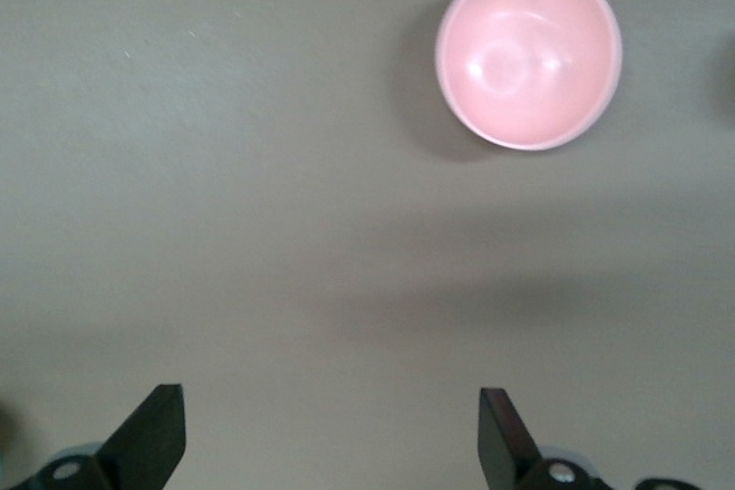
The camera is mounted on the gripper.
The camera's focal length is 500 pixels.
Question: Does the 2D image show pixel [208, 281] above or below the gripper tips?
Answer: Above.

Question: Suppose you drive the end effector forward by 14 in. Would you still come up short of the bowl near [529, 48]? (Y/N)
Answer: N.

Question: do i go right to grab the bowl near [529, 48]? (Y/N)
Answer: Y.

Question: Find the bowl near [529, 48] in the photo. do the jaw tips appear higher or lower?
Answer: Lower.

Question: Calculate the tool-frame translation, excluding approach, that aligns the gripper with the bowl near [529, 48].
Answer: Right by 5.7 in, up by 6.6 in.

